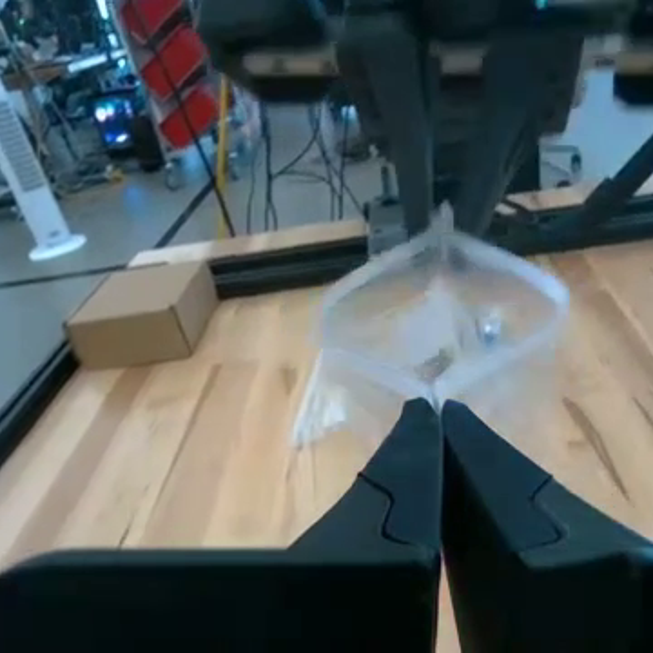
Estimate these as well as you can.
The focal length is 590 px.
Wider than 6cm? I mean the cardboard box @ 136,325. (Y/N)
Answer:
Y
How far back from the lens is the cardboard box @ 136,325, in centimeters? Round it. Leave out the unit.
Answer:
52
